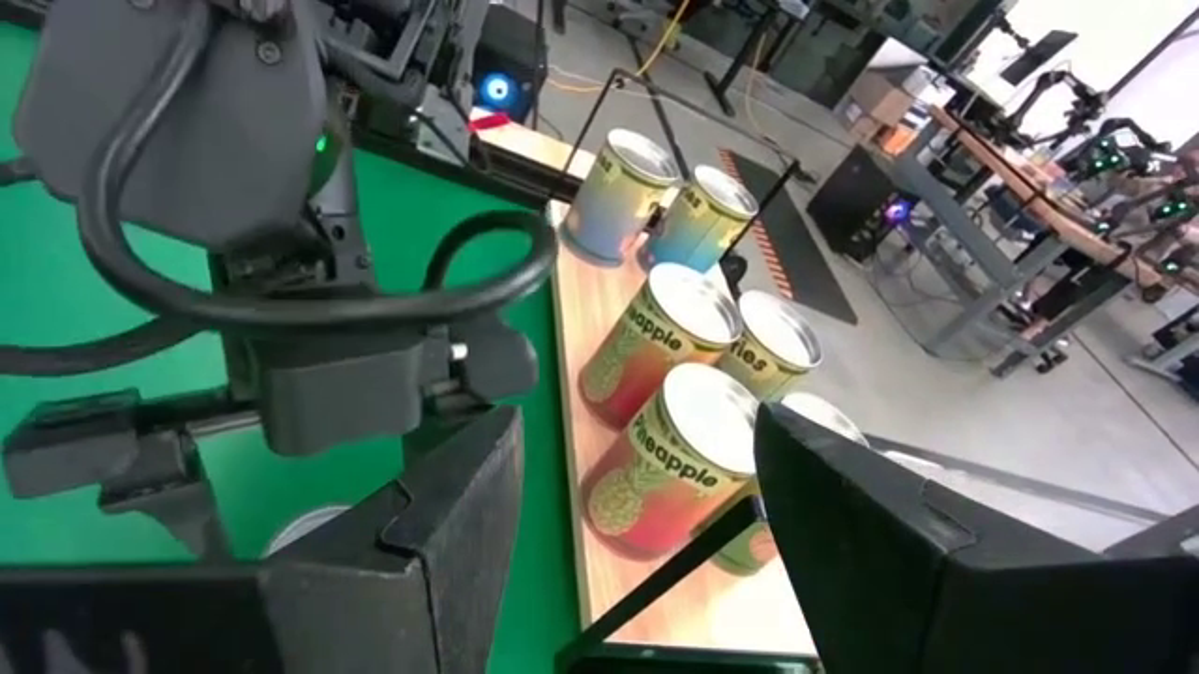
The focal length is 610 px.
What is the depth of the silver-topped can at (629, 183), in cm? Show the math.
Real span ≈ 11.5 cm
Opposite edges: (589, 261), (651, 141)
Span in the image = sqrt((651 - 589)^2 + (261 - 141)^2) = 135 px
Distance from the camera = focal length * real span / span in the image = 610 * 11.5 / 135 = 52.0 cm
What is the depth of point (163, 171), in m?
0.150
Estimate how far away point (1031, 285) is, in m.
2.908
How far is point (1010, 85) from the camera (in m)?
3.192
